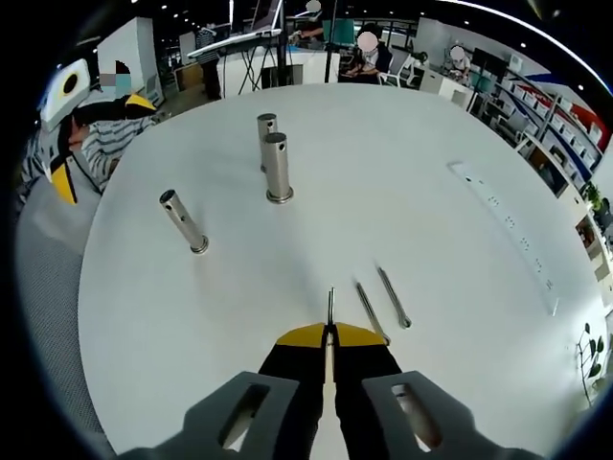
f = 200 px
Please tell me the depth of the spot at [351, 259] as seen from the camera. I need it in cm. Approximately 16.3 centimeters.
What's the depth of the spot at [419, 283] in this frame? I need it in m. Approximately 0.153 meters.
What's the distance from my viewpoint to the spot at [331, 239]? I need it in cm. Approximately 17.3 centimeters.
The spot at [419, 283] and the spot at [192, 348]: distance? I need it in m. Approximately 0.188 meters.
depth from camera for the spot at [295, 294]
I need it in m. Approximately 0.143 meters.
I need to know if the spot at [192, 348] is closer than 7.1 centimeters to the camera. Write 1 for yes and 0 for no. 0
